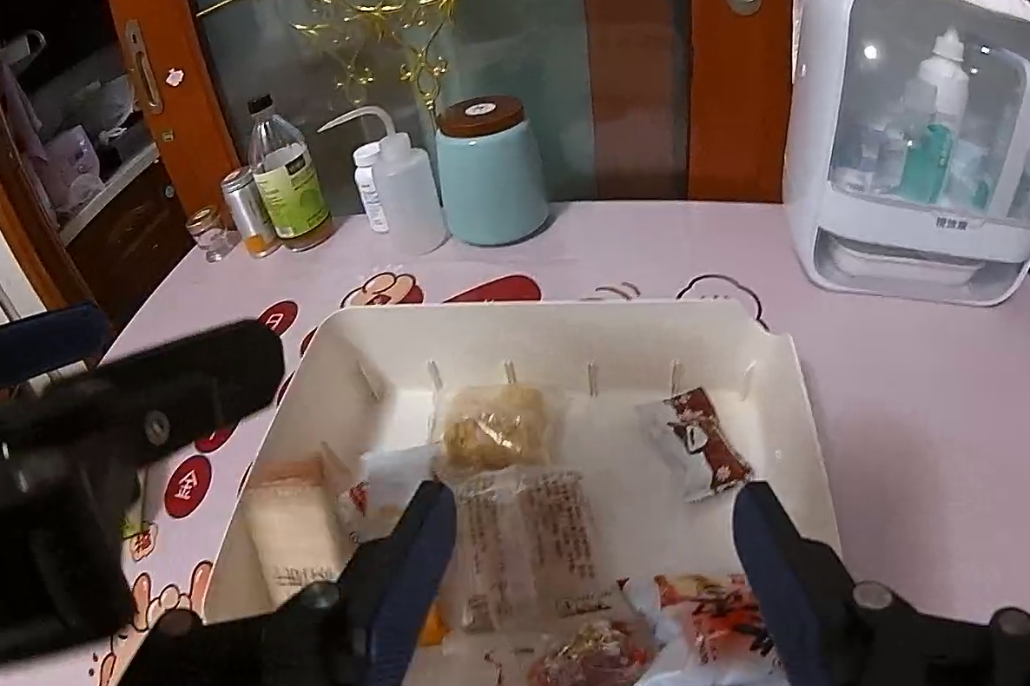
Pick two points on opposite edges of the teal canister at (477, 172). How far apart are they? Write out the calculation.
True size ≈ 10.2 cm
Endpoints: (439, 179), (541, 162)
Apparent size = √((541 - 439)² + (179 - 162)²) = 103 px
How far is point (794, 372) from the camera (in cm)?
28.8
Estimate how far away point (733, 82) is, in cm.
49.8
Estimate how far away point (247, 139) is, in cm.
56.6
